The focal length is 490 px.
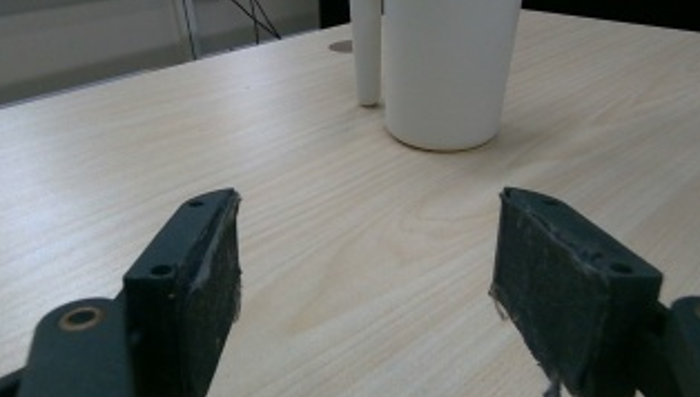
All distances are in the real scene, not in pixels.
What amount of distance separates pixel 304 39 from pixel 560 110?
300 mm

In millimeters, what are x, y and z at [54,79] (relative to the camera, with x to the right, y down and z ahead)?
(-836, -337, 1321)

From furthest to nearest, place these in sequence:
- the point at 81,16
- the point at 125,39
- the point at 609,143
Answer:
1. the point at 125,39
2. the point at 81,16
3. the point at 609,143

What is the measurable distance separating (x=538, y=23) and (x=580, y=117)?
26.1 cm

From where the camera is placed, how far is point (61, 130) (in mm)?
340

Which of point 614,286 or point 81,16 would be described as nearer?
point 614,286

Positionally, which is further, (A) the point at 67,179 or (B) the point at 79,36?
(B) the point at 79,36

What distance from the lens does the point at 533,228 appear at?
3.50 inches

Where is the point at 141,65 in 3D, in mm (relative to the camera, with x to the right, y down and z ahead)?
(-654, -416, 1480)

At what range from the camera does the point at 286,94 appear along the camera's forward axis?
0.380m

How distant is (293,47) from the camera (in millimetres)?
500

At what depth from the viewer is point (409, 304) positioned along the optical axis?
184 millimetres

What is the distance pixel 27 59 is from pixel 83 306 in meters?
1.502

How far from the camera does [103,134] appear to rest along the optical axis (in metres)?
0.331

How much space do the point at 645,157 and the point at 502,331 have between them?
16.3 cm

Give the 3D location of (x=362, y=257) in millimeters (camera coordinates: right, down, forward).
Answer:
(5, 25, 208)

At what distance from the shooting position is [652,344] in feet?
0.224

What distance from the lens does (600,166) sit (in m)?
0.265

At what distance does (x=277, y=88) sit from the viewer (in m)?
0.395

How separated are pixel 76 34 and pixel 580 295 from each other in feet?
5.090

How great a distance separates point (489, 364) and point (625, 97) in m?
0.267

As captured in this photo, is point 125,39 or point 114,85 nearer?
point 114,85

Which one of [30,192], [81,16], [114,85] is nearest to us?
[30,192]
